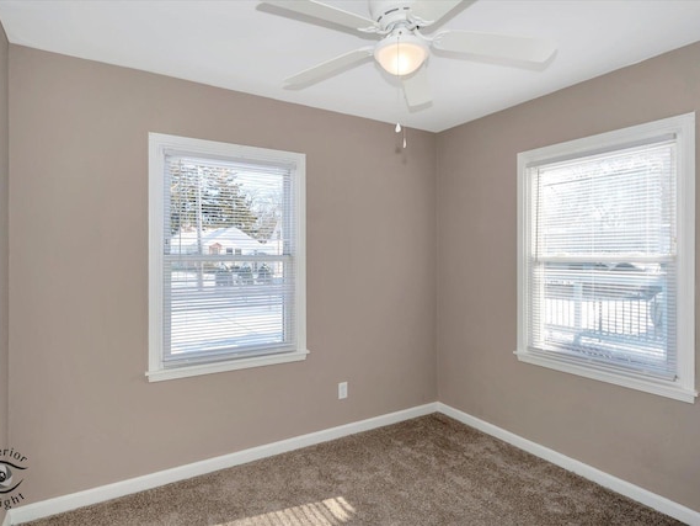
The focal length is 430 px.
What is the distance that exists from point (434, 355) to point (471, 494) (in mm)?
1461

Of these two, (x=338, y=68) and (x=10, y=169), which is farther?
(x=10, y=169)

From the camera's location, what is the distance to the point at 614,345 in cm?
266

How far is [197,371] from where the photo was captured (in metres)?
2.77

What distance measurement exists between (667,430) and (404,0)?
2.61 m

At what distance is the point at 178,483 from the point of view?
2.68 meters

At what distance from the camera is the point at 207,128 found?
9.25ft

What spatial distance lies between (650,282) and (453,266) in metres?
1.54

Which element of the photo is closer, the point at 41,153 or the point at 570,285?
the point at 41,153

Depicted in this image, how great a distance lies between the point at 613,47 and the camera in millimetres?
2336

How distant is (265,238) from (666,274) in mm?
2490

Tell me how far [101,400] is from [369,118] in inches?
110

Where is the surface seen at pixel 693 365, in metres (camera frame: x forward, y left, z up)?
(2.29, -1.83, -0.55)

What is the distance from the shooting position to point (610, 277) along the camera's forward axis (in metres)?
2.68

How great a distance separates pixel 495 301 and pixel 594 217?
98 centimetres

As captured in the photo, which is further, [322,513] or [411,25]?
[322,513]

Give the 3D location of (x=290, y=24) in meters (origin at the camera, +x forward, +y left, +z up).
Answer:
(2.11, 0.29, 1.18)

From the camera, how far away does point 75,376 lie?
7.95ft

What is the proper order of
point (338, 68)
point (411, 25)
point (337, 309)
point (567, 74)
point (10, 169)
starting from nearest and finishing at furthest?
1. point (411, 25)
2. point (338, 68)
3. point (10, 169)
4. point (567, 74)
5. point (337, 309)

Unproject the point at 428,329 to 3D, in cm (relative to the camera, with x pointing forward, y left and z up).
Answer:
(390, -72, -61)

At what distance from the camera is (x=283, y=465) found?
293 cm

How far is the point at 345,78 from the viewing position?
273 centimetres

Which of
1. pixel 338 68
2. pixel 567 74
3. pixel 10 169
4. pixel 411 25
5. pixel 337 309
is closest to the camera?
pixel 411 25
